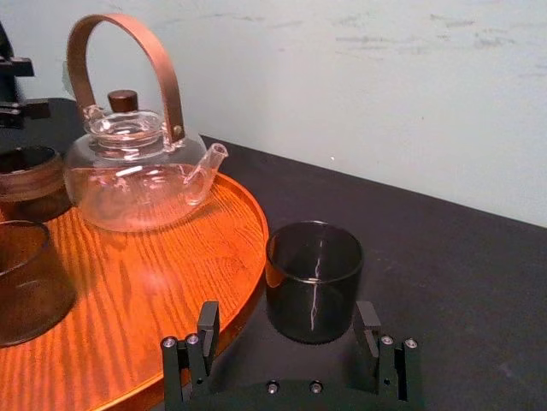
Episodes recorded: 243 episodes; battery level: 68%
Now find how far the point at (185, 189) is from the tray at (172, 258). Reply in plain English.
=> Between the tray at (172, 258) and the point at (185, 189), the distance is 7 centimeters.
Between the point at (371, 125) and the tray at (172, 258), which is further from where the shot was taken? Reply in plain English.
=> Checking the tray at (172, 258) against the point at (371, 125), the farther from the camera turns out to be the point at (371, 125).
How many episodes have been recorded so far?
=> 243 episodes have been recorded.
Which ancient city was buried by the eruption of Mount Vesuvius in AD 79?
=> Pompeii
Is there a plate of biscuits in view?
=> No, there are no biscuits to be seen.
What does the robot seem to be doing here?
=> It seems to be reaching for a dark glass cup.
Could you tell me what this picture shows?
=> A black gripper is open around a dark glass cup on a black surface, beside a round orange wooden tray holding a clear teapot with a curved handle and more dark cups, in front of a pale wall.
